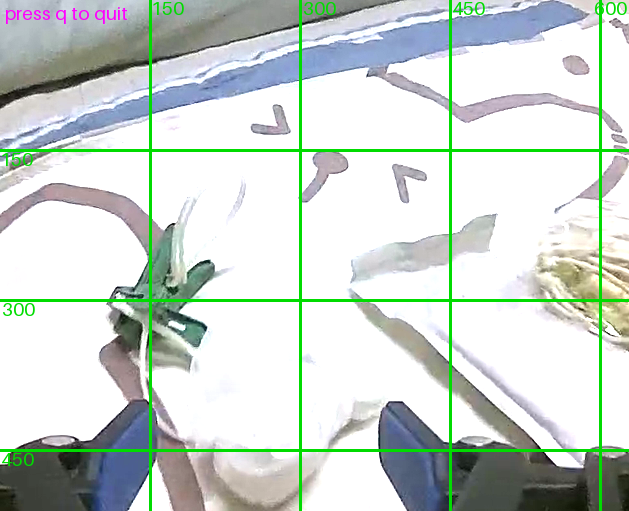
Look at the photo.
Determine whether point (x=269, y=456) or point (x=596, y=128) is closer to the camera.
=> Point (x=269, y=456) is closer to the camera.
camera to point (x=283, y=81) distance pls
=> 36.2 centimeters.
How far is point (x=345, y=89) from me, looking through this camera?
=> It's about 35.6 centimeters away.
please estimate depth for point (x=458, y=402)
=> It's roughly 22.5 centimeters from the lens.
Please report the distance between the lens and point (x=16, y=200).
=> 28.3 centimeters from the camera.
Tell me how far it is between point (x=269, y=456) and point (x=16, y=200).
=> roughly 19.8 centimeters
